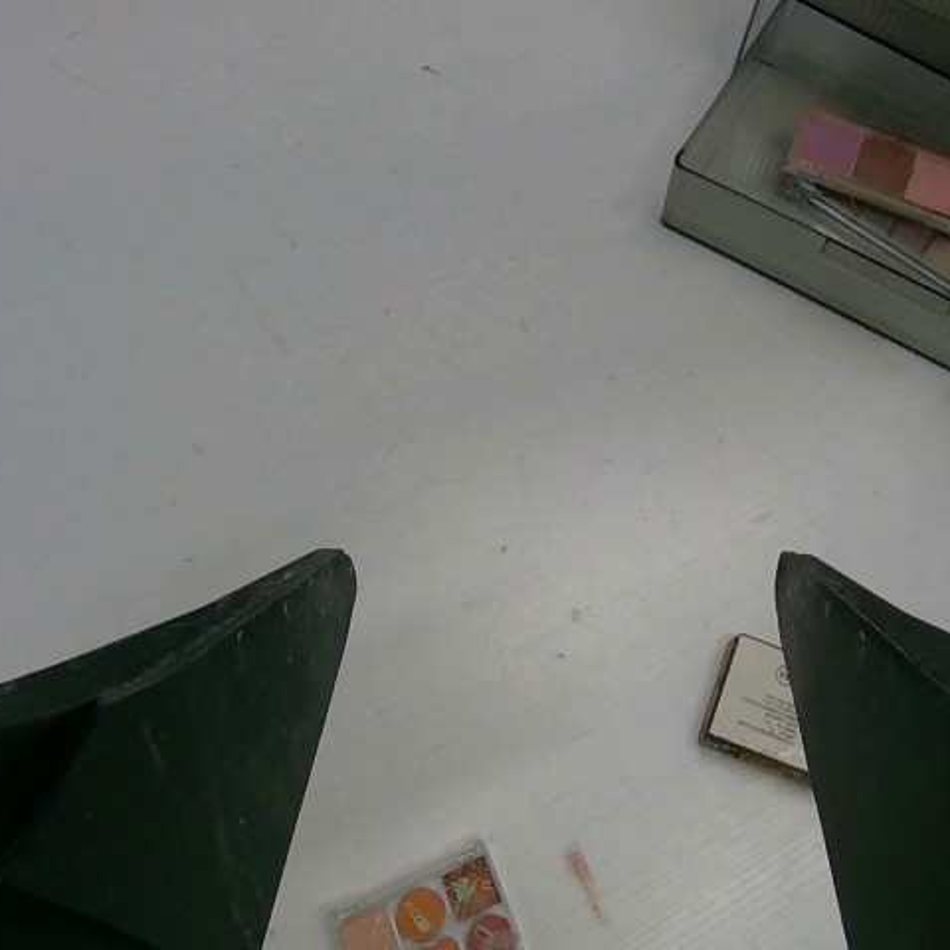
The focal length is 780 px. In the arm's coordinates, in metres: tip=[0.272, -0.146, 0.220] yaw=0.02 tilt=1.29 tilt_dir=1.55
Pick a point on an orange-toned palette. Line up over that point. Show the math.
Orange-toned palette: pixel (430, 913)
Where the gripper would land: (520, 703)
Error right in the image ≈ -0.033 m
Error up in the image ≈ -0.080 m
Image right, in the arm's axes = (cos(yaw), sin(yaw)) = (cos(0.02), sin(0.02)) = (1.000, 0.020)
Image up, in the arm's axes = (-sin(yaw), cos(yaw)) = (-0.020, 1.000)
Move = error right * image right + error up * image up = -0.033 * (1.000, 0.020) + (-0.080) * (-0.020, 1.000) = (-0.031, -0.081) m
Goal = tip + move = (0.272, -0.146) + (-0.031, -0.081) = (0.241, -0.227) m
Distance to move = sqrt((-0.031)^2 + (-0.081)^2) = 0.087 m
Lined up to begin with (within 0.02 m)? 0.087 >= 0.02, so no
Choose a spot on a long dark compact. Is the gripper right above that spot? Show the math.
Long dark compact: pixel (762, 705)
Where the gripper would land: (520, 703)
Error right in the image ≈ 0.104 m
Error up in the image ≈ -0.001 m
Image right, in the arm's axes = (cos(yaw), sin(yaw)) = (cos(0.02), sin(0.02)) = (1.000, 0.020)
Image up, in the arm's axes = (-sin(yaw), cos(yaw)) = (-0.020, 1.000)
Move = error right * image right + error up * image up = 0.104 * (1.000, 0.020) + (-0.001) * (-0.020, 1.000) = (0.104, 0.001) m
Goal = tip + move = (0.272, -0.146) + (0.104, 0.001) = (0.376, -0.145) m
Distance to move = sqrt(0.104^2 + 0.001^2) = 0.104 m
Lined up (within 0.02 m)? 0.104 >= 0.02, so no
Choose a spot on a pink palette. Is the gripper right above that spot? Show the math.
Pink palette: pixel (885, 167)
Where the gripper would land: (520, 703)
Error right in the image ≈ 0.190 m
Error up in the image ≈ 0.285 m
Image right, in the arm's axes = (cos(yaw), sin(yaw)) = (cos(0.02), sin(0.02)) = (1.000, 0.020)
Image up, in the arm's axes = (-sin(yaw), cos(yaw)) = (-0.020, 1.000)
Move = error right * image right + error up * image up = 0.190 * (1.000, 0.020) + 0.285 * (-0.020, 1.000) = (0.184, 0.289) m
Goal = tip + move = (0.272, -0.146) + (0.184, 0.289) = (0.456, 0.143) m
Distance to move = sqrt(0.184^2 + 0.289^2) = 0.343 m
Lined up (within 0.02 m)? 0.343 >= 0.02, so no
